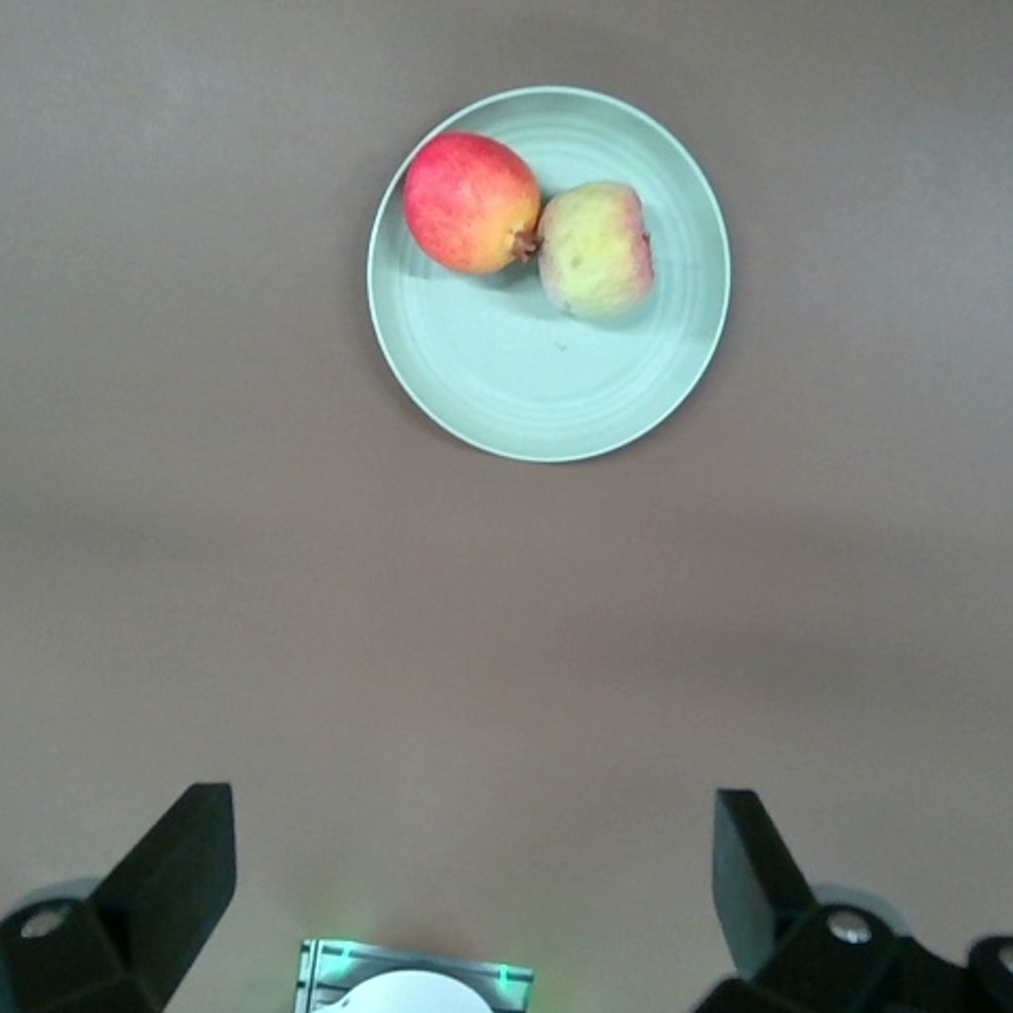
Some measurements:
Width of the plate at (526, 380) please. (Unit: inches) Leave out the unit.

8.9

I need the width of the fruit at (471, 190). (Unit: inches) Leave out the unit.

3.0

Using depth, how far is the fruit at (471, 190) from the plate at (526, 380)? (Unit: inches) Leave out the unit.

5.0

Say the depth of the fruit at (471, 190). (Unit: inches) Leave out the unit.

18.0

